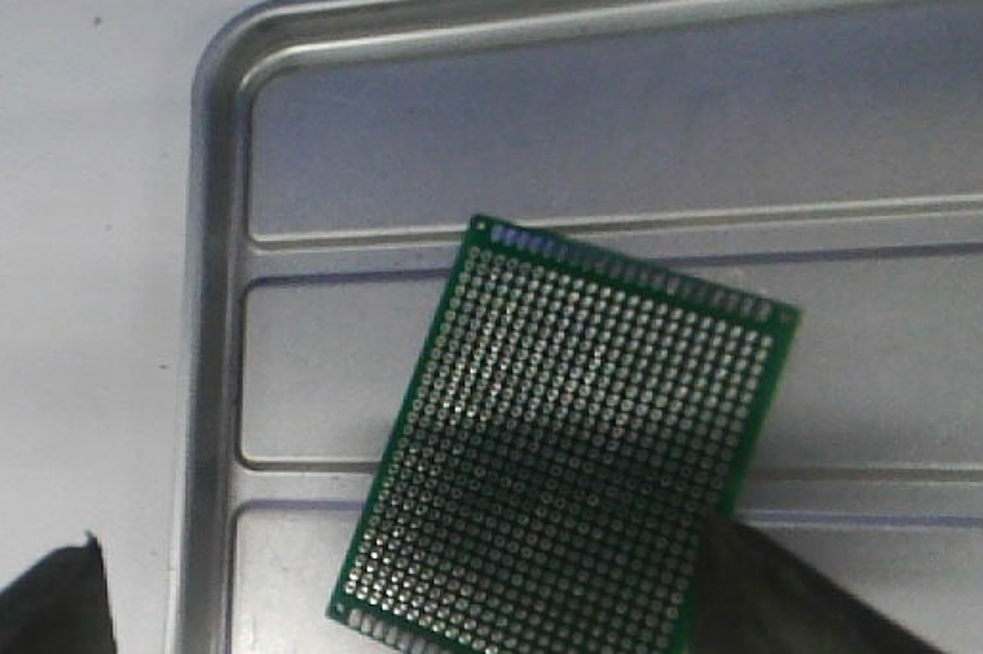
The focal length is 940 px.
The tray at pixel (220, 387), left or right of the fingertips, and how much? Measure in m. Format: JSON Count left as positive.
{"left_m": 0.036}
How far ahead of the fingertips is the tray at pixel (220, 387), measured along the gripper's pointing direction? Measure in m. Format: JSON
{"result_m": 0.076}
